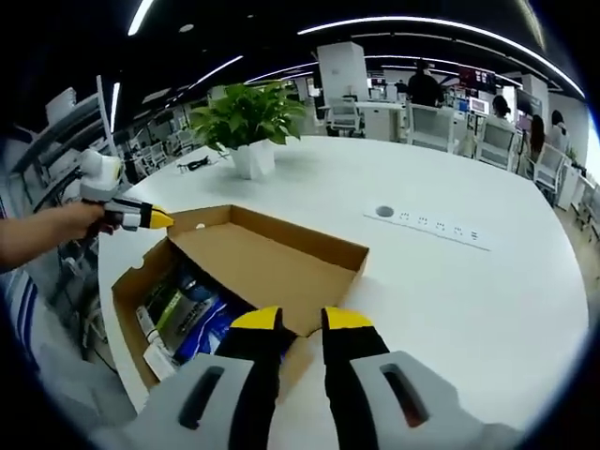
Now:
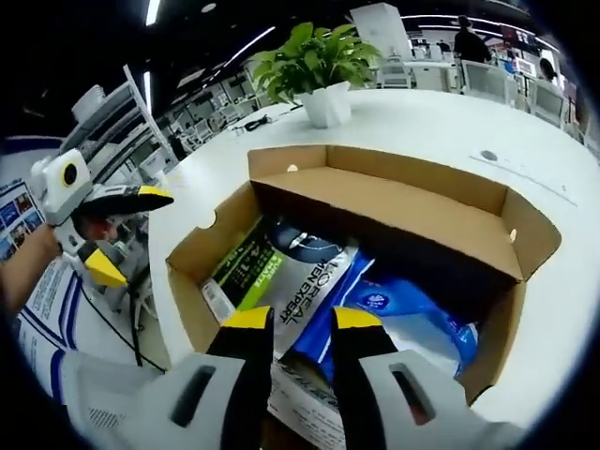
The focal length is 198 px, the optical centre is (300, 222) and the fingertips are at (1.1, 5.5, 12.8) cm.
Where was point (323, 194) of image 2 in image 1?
[204, 257]
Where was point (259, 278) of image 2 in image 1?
[167, 307]
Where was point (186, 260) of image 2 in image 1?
[124, 289]
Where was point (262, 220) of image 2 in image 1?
[175, 265]
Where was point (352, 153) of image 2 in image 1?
[248, 215]
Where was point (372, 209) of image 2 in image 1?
[228, 273]
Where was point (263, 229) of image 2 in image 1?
[174, 273]
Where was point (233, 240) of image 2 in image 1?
[156, 278]
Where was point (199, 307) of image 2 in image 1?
[133, 324]
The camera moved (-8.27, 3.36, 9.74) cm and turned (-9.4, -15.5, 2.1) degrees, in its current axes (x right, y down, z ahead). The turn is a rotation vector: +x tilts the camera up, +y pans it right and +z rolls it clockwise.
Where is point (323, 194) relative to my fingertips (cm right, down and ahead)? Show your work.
In image 1: (204, 257)
Lens distortion: too large to triangulate
Depth ≈ 18.2 cm
Right of the camera = (x - centre x) × depth / focal length = (323 - 300) × 18.2 / 198 = 2.1 cm
Down from the camera = (y - centre y) × depth / focal length = (194 - 222) × 18.2 / 198 = -2.6 cm
Offset = (right, down, depth) - fingertips = (2.1, -2.6, 18.2) - (1.1, 5.5, 12.8) = (1.0, -8.1, 5.4) cm
Is that point where the fingertips would close? no
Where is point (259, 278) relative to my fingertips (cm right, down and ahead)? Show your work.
In image 1: (167, 307)
Lens distortion: too large to triangulate
Depth ≈ 19.5 cm
Right of the camera ≈ -4.3 cm
Down from the camera ≈ 5.8 cm
Offset = (right, down, depth) - fingertips = (-4.3, 5.8, 19.5) - (1.1, 5.5, 12.8) = (-5.4, 0.3, 6.7) cm
Is that point where the fingertips would close? no
